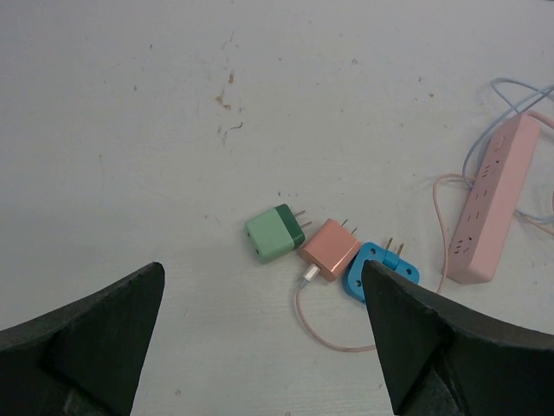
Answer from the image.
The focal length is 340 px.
The green adapter seen at (273, 231) sits 0.307 m from the camera.
The horizontal offset in the image from the tool tip to the green adapter seen at (273, 231) is 0.001 m to the right.
For the fingertips to be even with the blue adapter seen at (370, 251), the arm must advance 0.106 m.
